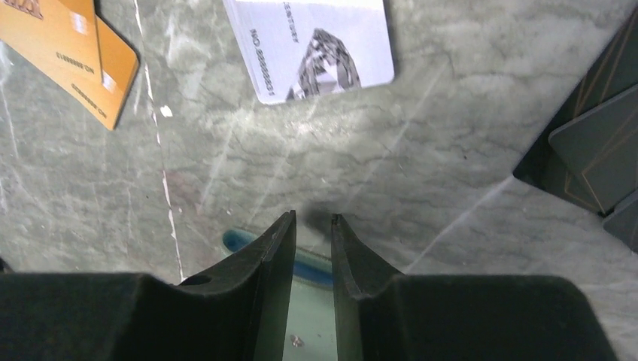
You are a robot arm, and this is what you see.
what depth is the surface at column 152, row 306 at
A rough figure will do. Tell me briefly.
About 3cm.
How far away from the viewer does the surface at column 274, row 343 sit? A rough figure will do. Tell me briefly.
Maybe 9cm.
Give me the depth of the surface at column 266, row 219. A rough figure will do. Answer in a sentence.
It's 17cm away.
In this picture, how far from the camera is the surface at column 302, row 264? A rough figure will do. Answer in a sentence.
It's about 16cm away.
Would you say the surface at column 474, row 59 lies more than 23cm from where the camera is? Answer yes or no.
No
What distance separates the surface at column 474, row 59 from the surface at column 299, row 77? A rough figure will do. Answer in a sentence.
It comes to 6cm.
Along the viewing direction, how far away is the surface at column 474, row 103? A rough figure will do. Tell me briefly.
Around 11cm.
